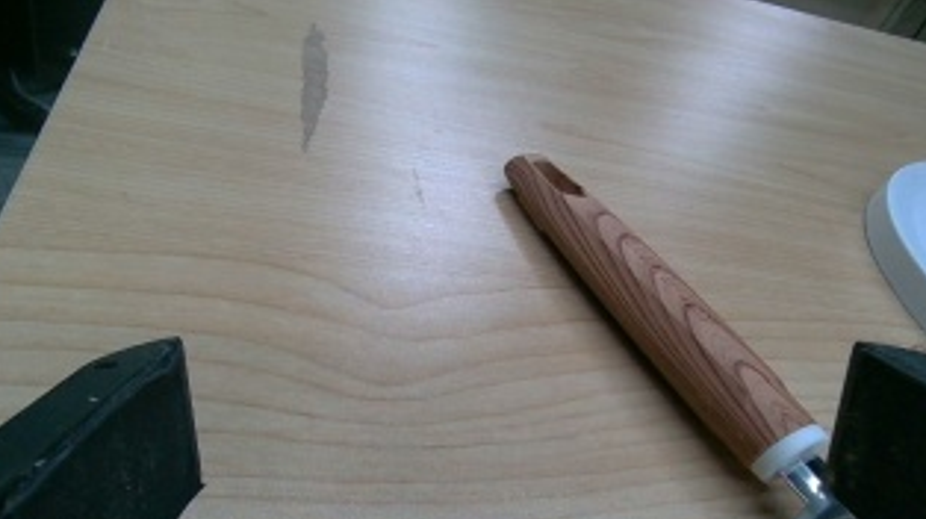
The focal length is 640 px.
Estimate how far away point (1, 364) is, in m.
0.12
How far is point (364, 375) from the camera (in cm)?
14.5
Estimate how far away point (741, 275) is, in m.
0.21
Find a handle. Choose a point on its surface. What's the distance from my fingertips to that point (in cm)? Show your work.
Where the fingertips would meet: pixel (500, 393), depth ≈ 11.4 cm
Handle: pixel (732, 390), depth ≈ 14.7 cm
Forward = object depth - fingertip depth = 14.7 - 11.4 = 3.3 cm
Right of the fingertips ≈ 5.6 cm
Down from the fingertips ≈ 0.2 cm
Distance = sqrt(forward^2 + right^2 + down^2) = sqrt(3.3^2 + 5.6^2 + 0.2^2) = 6.5 cm
